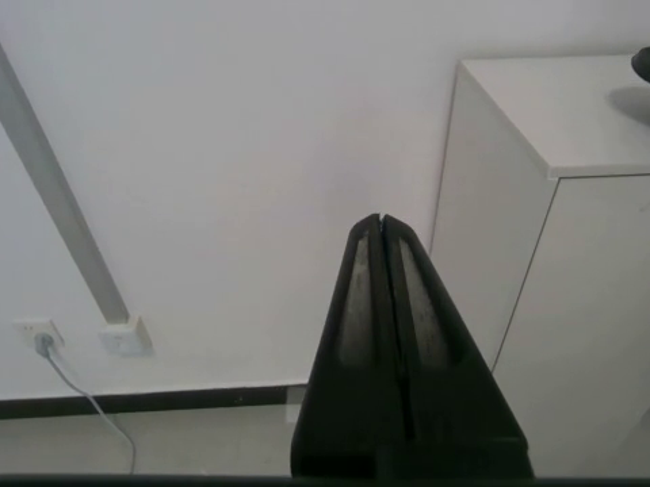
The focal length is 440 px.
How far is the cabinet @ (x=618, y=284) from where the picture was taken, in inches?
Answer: It's 14.3 inches away.
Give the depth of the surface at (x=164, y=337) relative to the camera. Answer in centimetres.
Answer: Looks like 77.8 centimetres.
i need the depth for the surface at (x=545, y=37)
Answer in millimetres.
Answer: It's about 485 millimetres away.
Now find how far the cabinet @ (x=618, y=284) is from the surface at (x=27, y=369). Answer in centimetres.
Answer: Around 93.3 centimetres.
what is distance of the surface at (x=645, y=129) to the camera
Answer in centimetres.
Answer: Approximately 33.0 centimetres.
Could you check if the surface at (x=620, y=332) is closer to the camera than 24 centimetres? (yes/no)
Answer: No.
